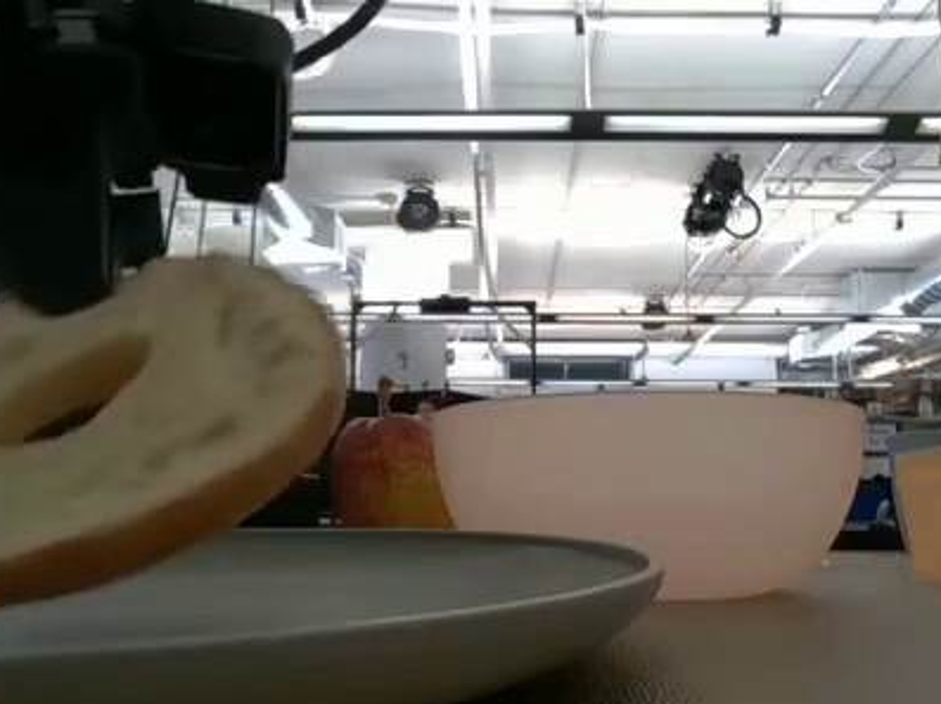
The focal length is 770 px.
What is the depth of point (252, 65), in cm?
25.0
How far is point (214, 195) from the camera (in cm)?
29.5
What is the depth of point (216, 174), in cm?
28.8
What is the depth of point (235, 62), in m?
0.249
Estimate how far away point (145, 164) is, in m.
0.270
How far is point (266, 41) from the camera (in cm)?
25.2
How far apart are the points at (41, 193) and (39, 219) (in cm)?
0.8
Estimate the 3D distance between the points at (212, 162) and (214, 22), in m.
0.046
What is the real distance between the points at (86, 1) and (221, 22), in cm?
3.9
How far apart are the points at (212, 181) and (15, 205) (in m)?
0.104
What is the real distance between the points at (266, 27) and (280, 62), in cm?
1.7
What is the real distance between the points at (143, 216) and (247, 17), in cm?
7.7
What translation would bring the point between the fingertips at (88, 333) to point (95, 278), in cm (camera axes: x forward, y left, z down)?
-0.2, -0.3, -1.3
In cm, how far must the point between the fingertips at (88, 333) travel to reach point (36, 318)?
2.2
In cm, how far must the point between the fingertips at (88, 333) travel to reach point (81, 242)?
2.3
